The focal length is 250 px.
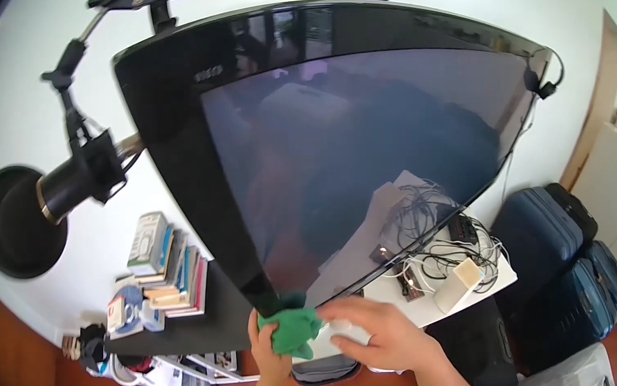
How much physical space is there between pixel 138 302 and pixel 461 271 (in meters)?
1.165

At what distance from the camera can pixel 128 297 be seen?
80.0 centimetres

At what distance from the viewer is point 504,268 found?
67.8cm

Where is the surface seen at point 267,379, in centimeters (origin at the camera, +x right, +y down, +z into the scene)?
(-8.8, 35.4, 37.9)

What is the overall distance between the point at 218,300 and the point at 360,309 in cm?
142.2

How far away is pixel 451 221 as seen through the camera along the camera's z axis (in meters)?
0.835

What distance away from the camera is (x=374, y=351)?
232 mm

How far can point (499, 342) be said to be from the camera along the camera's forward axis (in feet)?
1.952

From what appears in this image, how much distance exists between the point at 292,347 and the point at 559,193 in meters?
1.856

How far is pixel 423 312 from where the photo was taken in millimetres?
656

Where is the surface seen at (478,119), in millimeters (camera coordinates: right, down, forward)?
(1211, -569, 1463)

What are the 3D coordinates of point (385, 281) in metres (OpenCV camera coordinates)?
(0.243, 0.278, 0.732)

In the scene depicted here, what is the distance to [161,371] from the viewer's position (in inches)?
30.44

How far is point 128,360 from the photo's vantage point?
2.309 ft

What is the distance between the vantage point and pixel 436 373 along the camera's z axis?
21.9cm
